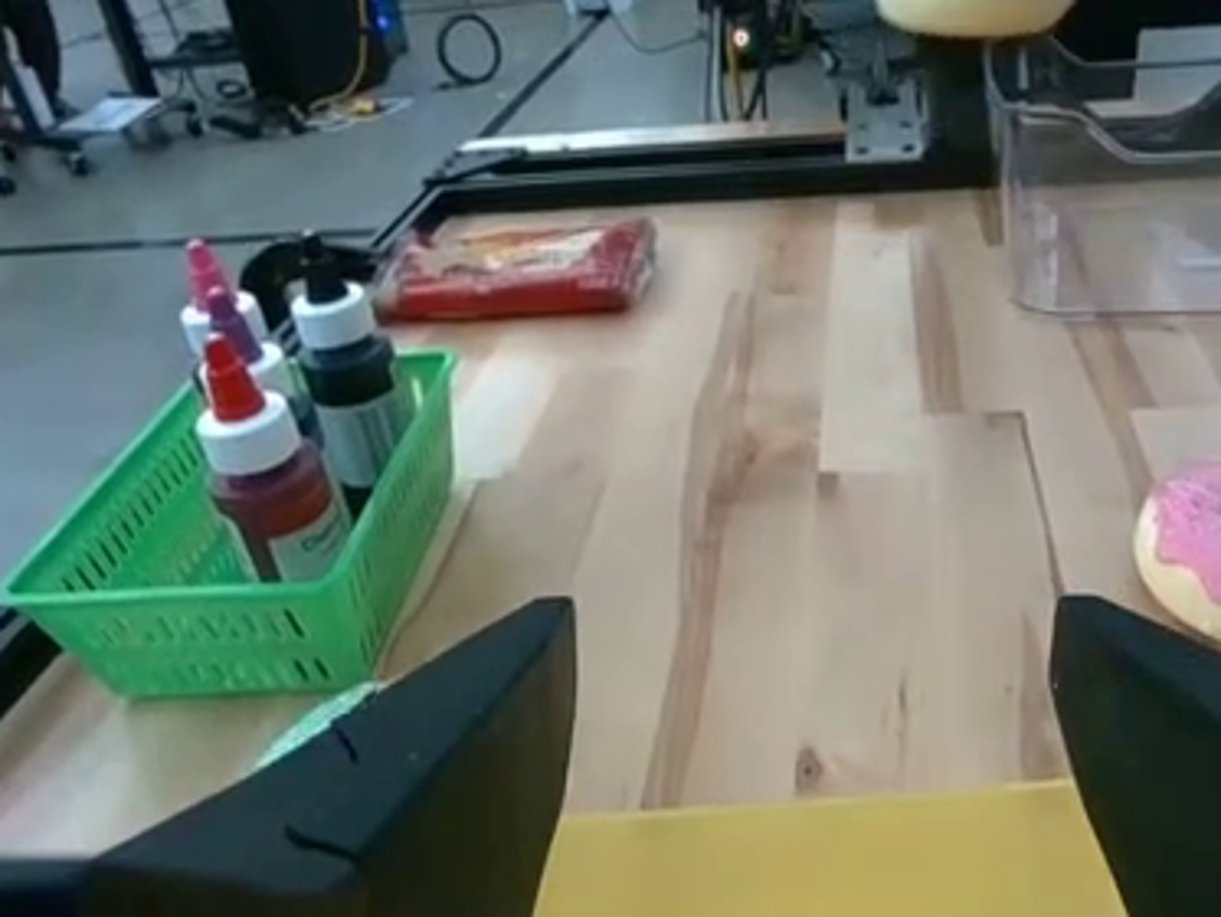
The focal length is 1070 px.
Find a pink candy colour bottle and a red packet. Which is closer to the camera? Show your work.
Pink candy colour bottle: pixel (270, 486), depth ~ 32.1 cm
Red packet: pixel (567, 270), depth ~ 58.9 cm
Depths: 32.1 < 58.9
Closer: pink candy colour bottle
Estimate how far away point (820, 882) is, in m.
0.233
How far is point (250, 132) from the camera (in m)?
4.105
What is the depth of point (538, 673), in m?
0.088
